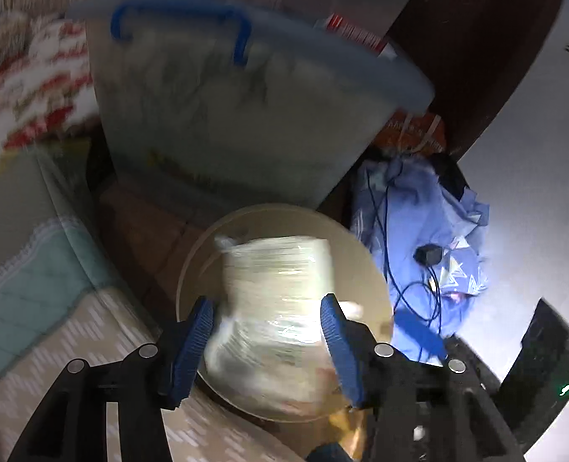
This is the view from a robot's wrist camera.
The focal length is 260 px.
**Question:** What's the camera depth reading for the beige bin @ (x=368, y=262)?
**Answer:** 272 mm

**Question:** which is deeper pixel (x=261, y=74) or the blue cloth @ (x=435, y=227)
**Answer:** the blue cloth @ (x=435, y=227)

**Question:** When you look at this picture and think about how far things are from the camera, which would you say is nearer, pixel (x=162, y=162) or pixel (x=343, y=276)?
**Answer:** pixel (x=343, y=276)

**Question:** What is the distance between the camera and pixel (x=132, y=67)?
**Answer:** 207 mm

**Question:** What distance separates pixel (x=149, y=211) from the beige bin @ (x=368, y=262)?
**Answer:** 410 mm

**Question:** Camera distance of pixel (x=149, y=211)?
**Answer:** 458 mm

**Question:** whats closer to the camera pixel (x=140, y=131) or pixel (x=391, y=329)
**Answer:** pixel (x=391, y=329)

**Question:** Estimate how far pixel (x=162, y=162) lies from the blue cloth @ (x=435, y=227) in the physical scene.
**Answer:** 625 mm

